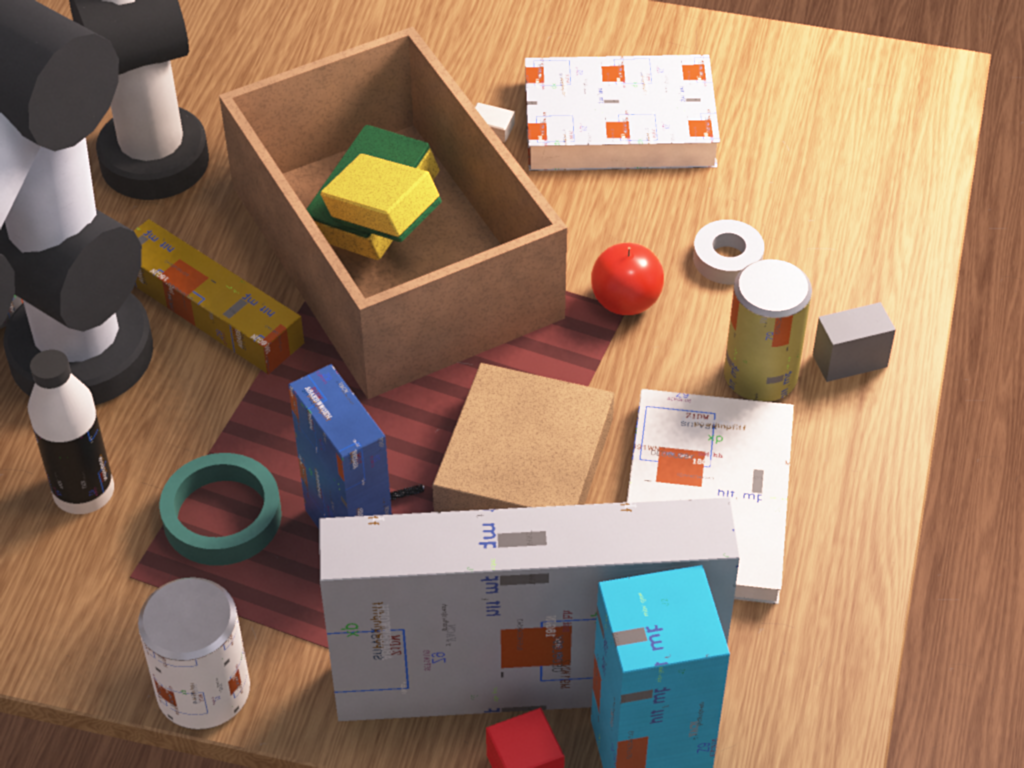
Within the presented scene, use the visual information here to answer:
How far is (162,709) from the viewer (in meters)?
1.63

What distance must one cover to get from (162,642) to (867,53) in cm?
100.4

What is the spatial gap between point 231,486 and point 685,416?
0.40m

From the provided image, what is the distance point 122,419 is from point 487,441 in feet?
1.08

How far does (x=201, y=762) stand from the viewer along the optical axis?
2.64 metres

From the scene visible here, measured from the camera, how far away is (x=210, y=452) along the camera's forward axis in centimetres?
180.0

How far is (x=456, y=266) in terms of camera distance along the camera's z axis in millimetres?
1776

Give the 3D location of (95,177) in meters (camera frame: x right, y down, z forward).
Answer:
(-0.405, -0.201, 2.016)

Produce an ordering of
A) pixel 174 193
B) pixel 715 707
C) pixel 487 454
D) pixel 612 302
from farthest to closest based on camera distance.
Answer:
pixel 174 193 > pixel 612 302 > pixel 487 454 > pixel 715 707

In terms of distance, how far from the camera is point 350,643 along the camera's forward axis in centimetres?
154.6

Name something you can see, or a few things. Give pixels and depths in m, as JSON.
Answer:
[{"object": "box", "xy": [338, 450], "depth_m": 1.588}]

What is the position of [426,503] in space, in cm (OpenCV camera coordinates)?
(-7.3, 10.2, 176.5)

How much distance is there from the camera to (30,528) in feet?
5.75

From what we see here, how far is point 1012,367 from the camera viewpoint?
3.05 metres

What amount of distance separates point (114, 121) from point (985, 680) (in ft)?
4.58

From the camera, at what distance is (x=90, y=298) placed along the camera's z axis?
1747mm

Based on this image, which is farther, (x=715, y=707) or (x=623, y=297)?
(x=623, y=297)

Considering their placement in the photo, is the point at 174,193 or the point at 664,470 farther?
the point at 174,193
